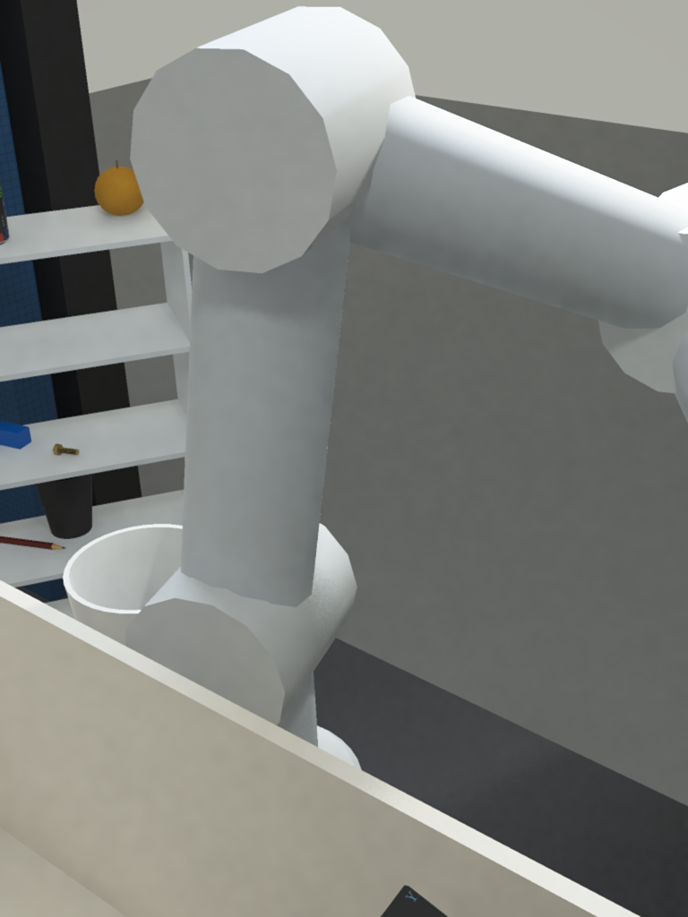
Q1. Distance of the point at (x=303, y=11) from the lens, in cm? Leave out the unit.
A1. 50.2

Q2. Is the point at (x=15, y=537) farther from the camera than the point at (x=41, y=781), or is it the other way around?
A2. point at (x=15, y=537)

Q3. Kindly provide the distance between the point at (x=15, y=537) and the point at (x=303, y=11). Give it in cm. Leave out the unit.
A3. 140.6

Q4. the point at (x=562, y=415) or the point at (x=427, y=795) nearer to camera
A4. point at (x=427, y=795)

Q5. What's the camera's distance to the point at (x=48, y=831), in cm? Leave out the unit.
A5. 64.4

